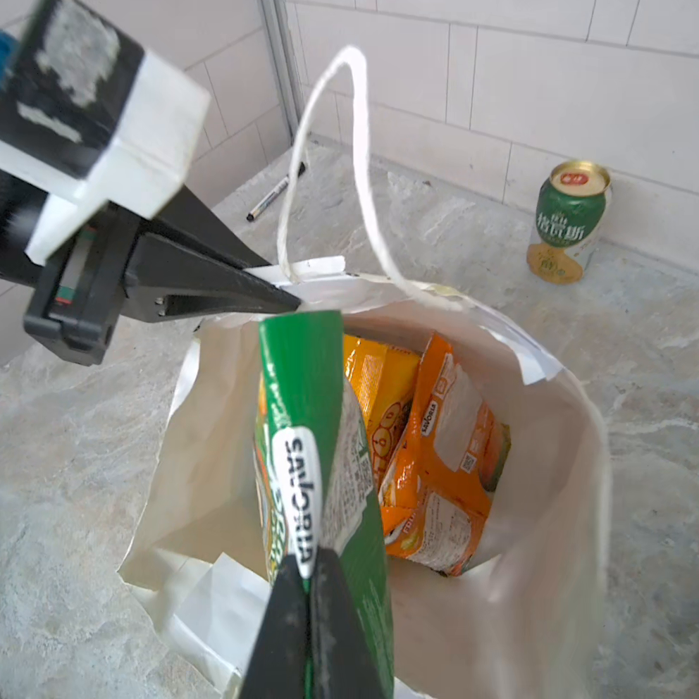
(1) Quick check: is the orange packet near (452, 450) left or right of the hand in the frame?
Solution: right
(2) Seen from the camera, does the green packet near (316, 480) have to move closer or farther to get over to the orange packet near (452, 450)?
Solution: farther
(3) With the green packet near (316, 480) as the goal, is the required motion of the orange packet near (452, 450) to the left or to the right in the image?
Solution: left
